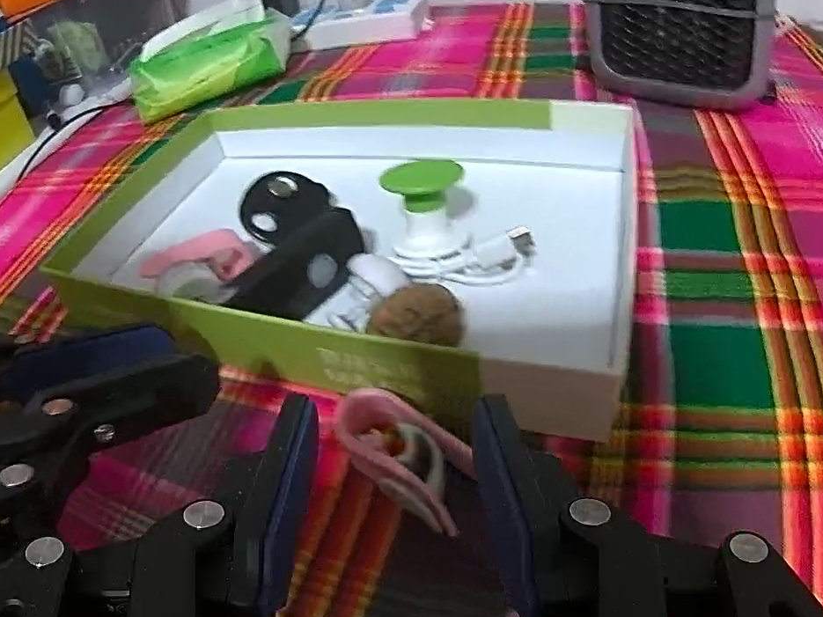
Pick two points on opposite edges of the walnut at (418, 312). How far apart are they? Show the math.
Actual span ≈ 2.9 cm
Opposite edges: (373, 305), (463, 319)
Span in pixels = √((463 - 373)² + (319 - 305)²) = 91 px
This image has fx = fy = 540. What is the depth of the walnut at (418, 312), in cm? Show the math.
Distance = focal length × actual span / span in pixels = 540 × 2.9 / 91 = 17.2 cm
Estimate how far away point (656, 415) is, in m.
0.148
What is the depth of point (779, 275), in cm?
17.6
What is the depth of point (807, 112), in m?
0.263
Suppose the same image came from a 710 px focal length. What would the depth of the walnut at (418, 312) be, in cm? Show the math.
Distance = focal length × actual span / span in pixels = 710 × 2.9 / 91 = 22.6 cm
